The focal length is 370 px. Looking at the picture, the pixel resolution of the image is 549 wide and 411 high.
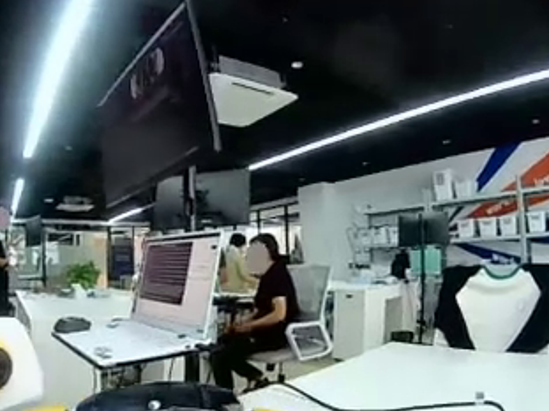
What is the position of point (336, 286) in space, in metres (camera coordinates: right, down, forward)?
(0.655, 0.798, 3.713)

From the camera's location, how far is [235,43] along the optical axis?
9.844 ft

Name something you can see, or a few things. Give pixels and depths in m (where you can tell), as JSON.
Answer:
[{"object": "laptop", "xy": [180, 291], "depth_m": 0.832}, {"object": "bust form", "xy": [498, 304]}]

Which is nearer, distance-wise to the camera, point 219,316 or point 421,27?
point 219,316

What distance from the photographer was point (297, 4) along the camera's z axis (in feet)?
8.50

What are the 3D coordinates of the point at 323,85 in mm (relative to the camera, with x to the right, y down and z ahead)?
(580, -1258, 3808)

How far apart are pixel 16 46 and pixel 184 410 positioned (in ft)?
10.85

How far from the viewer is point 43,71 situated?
108.05 inches

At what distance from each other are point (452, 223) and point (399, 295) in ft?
5.66

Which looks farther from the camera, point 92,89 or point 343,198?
point 343,198

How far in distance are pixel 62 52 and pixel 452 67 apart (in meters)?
3.59

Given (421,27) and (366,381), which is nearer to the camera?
(366,381)

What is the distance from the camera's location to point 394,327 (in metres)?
3.75

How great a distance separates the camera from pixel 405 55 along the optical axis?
3.25m

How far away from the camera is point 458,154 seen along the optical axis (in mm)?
5093

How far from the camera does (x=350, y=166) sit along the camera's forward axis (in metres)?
6.01

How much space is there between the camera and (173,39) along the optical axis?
2.414ft

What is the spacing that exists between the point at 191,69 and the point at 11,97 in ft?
11.37
